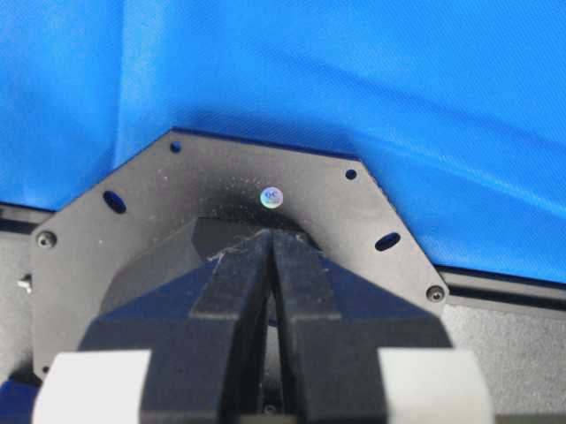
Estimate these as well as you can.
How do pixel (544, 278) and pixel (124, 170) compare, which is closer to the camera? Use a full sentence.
In the depth comparison of pixel (544, 278) and pixel (124, 170), the closer one is pixel (124, 170).
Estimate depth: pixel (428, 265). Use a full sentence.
Pixel (428, 265) lies at roughly 28 centimeters from the camera.
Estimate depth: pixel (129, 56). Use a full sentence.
In this image, the depth of pixel (129, 56) is roughly 25 centimeters.
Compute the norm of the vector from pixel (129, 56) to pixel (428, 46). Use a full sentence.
The actual distance between pixel (129, 56) and pixel (428, 46) is close to 13 centimeters.
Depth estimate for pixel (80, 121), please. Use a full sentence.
From the look of it, pixel (80, 121) is 26 centimeters from the camera.
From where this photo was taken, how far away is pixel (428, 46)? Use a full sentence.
Along the camera's viewing axis, pixel (428, 46) is 25 centimeters out.
